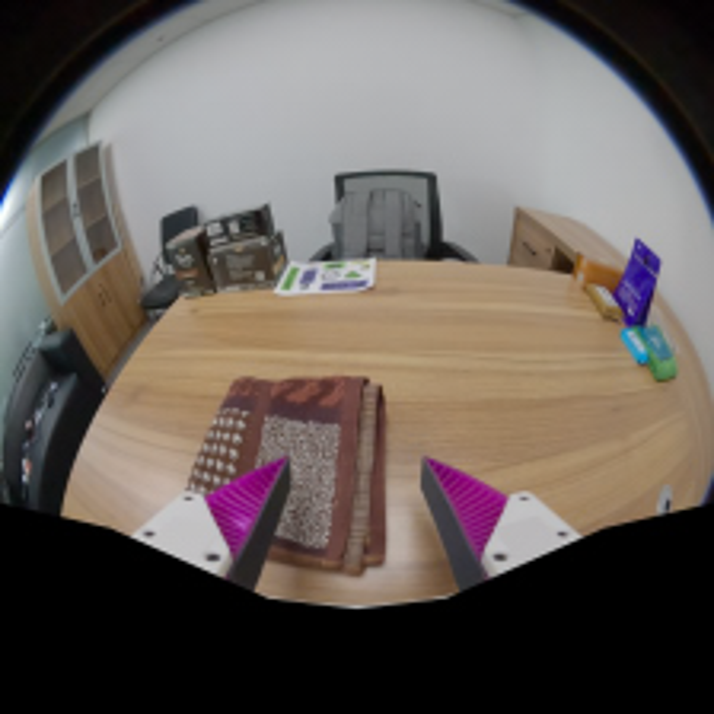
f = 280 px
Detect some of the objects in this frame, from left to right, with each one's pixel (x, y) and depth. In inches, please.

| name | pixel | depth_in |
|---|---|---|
| black office chair | [164, 291] | 56.7 |
| dark cardboard box | [189, 250] | 18.5 |
| dark cardboard box | [250, 221] | 17.6 |
| dark cardboard box | [256, 262] | 19.5 |
| white green paper | [301, 278] | 21.6 |
| brown folded cloth | [333, 428] | 9.5 |
| gray backpack | [380, 221] | 34.5 |
| black office chair | [422, 186] | 36.8 |
| wooden cabinet | [540, 240] | 34.9 |

